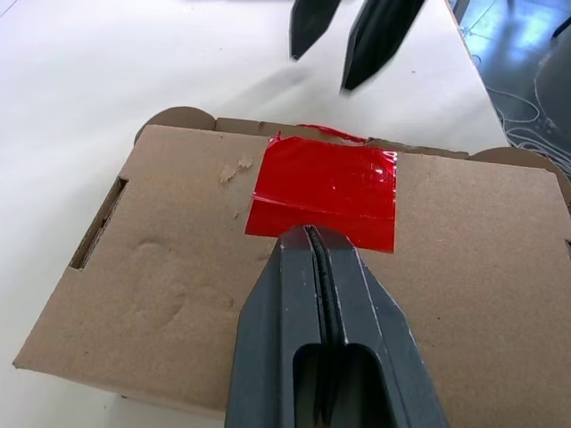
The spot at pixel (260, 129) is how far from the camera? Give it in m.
0.142 m.
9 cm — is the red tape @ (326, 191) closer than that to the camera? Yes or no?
No.
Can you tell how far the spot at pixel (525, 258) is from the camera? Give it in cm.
9.9 cm.
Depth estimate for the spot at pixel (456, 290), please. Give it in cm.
9.7 cm.
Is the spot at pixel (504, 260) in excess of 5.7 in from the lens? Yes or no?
No.
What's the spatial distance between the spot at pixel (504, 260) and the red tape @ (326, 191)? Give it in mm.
56 mm.
